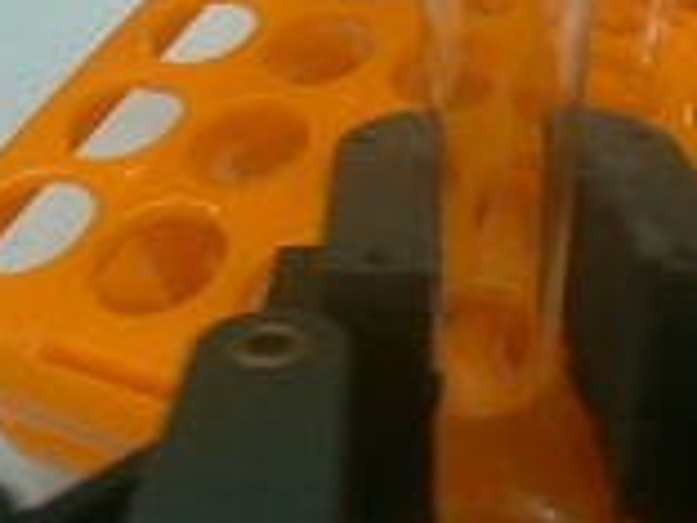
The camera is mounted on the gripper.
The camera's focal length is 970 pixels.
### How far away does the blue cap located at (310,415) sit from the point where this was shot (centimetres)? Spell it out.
Not found.

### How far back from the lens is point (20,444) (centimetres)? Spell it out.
Fifteen centimetres.

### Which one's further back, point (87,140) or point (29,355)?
Point (87,140).

